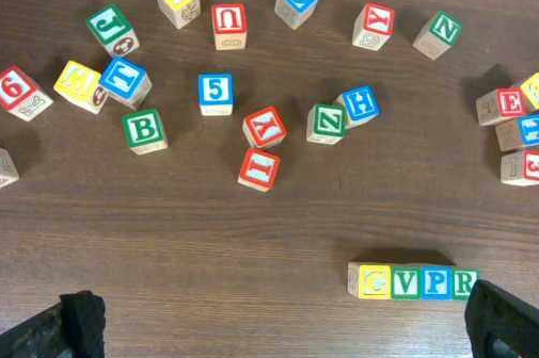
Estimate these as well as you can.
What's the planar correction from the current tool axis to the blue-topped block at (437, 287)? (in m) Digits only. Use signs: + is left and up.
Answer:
(-0.152, -0.155)
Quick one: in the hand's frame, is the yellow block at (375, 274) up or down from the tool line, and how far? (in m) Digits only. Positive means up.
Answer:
-0.139
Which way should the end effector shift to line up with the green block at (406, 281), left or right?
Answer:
right
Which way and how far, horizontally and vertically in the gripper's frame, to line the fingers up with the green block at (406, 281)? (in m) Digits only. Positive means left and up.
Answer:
(-0.122, -0.147)
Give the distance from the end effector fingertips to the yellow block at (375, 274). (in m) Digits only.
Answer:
0.243
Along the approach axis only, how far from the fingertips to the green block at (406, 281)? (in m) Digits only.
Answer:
0.177
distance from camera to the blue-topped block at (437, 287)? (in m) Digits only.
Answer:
0.322
